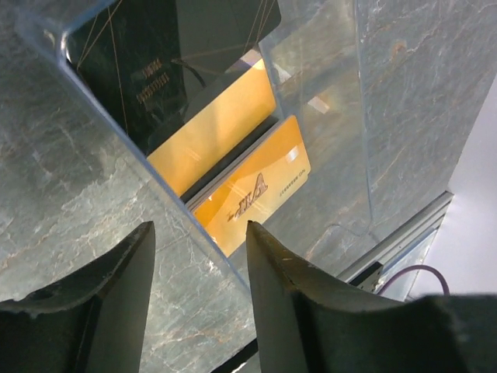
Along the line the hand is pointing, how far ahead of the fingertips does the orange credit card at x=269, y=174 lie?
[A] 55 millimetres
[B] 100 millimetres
[A] 55 millimetres

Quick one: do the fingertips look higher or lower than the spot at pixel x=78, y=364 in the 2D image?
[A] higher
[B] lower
[A] higher

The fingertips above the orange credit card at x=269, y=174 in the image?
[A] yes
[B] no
[B] no

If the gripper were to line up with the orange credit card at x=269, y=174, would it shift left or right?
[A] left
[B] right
[B] right

